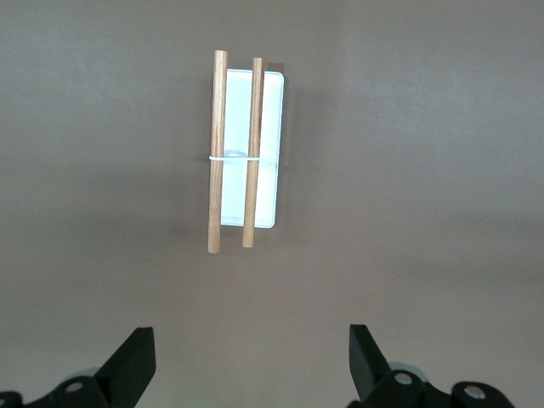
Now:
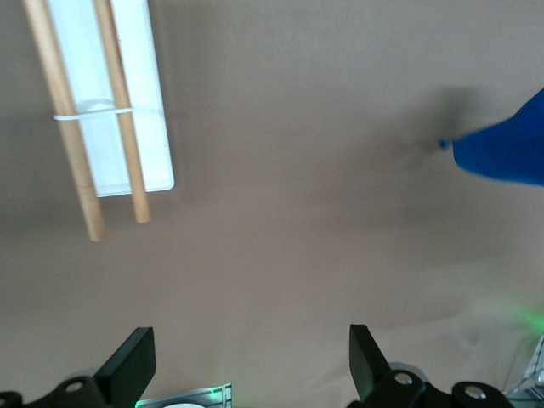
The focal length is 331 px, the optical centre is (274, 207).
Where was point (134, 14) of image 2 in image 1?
[273, 93]
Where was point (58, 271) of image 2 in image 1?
[170, 278]
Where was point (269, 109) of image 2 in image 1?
[365, 174]
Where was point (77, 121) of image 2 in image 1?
[222, 161]
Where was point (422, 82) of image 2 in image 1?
[520, 167]
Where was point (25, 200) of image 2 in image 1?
[164, 216]
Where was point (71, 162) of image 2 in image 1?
[211, 190]
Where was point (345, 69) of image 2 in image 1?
[440, 148]
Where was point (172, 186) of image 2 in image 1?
[272, 226]
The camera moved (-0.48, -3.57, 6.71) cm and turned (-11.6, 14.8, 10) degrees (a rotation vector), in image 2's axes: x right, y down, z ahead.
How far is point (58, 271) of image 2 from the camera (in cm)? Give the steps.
In image 1: (170, 278)
Lens distortion: small
Corrected for the turn = (170, 278) rotated by (11.6, -14.8, -10) degrees = (80, 240)
Parallax in y = 240 - 271 = -31 px
Pixels from centre = 240 - 207 = 33 px
Depth = (focal length * move down - pixels from centre * move ahead) / parallax = (331 * (-3.57) - 33 * 6.71) / (-31) = (-1181.67 - 221.43) / (-31) = -1403.1 / (-31) = 45.3 cm
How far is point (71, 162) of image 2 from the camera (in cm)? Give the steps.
In image 1: (211, 190)
Lens distortion: small
Corrected for the turn = (211, 190) rotated by (11.6, -14.8, -10) degrees = (104, 137)
Parallax in x = 104 - 71 = 33 px
Pixels from centre = 104 - 274 = -170 px
Depth = (focal length * move right - pixels from centre * move ahead) / parallax = (331 * (-0.48) - (-170) * 6.71) / 33 = (-158.88 - (-1140.7)) / 33 = 981.82 / 33 = 29.8 cm
